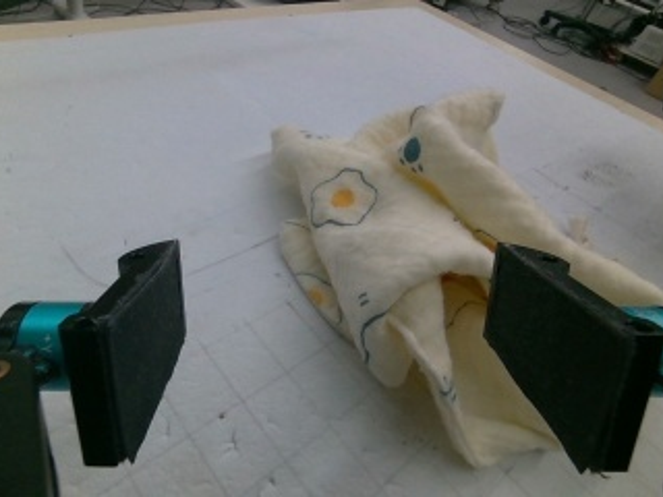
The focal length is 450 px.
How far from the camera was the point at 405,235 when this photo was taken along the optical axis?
164mm

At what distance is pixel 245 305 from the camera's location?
6.97 inches

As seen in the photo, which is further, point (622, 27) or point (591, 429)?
point (622, 27)

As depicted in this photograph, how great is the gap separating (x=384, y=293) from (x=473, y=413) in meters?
0.06

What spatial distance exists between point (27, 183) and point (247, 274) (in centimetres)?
11.1

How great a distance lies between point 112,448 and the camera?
0.07 meters

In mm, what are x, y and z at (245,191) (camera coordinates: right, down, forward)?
(-44, -29, 226)

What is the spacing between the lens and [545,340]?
0.08 meters

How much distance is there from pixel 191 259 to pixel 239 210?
4.0 centimetres

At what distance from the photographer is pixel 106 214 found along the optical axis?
7.55 inches

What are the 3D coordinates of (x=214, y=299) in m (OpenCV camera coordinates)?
(-0.047, 0.020, 0.175)

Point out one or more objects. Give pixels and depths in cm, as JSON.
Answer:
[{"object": "cloth", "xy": [413, 239], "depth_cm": 16.0}]

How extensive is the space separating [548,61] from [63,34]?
3017 mm

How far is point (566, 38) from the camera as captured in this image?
10.415ft

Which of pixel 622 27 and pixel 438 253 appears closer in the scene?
pixel 438 253

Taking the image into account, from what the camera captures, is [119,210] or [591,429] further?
[119,210]

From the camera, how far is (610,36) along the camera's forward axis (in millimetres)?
3093

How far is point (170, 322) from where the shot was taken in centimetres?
8.9
